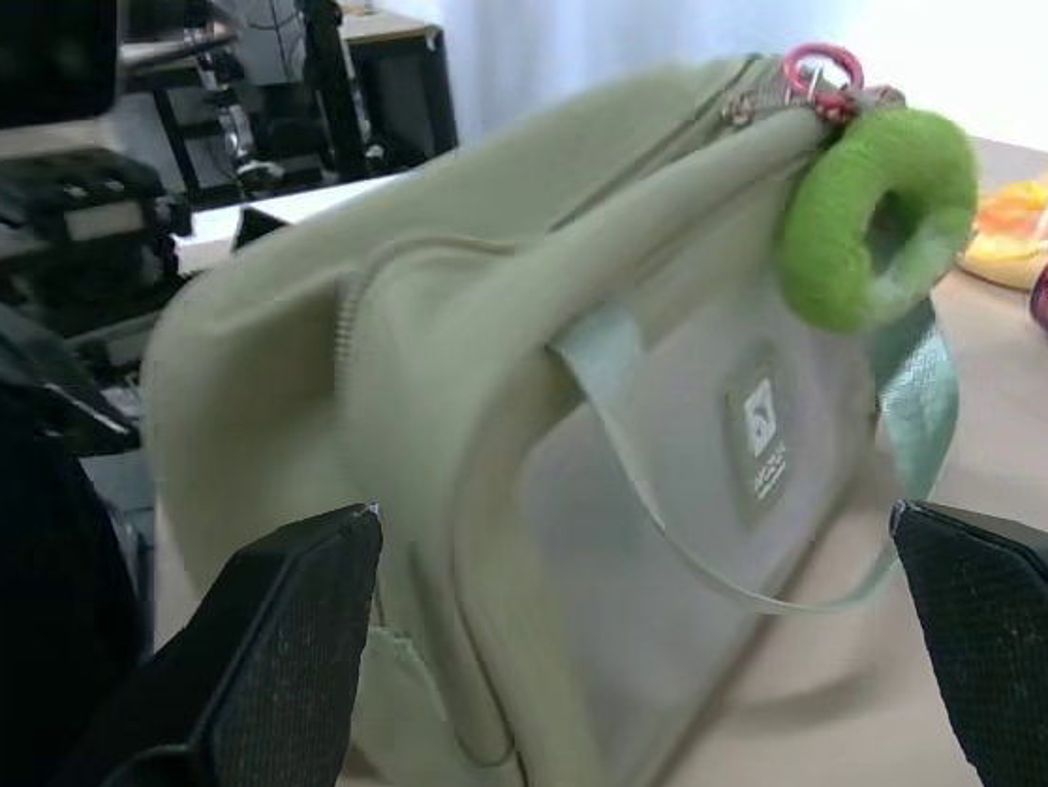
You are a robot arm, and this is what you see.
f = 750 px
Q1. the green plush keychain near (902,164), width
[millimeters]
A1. 63 mm.

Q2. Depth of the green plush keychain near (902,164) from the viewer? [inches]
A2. 7.4 in.

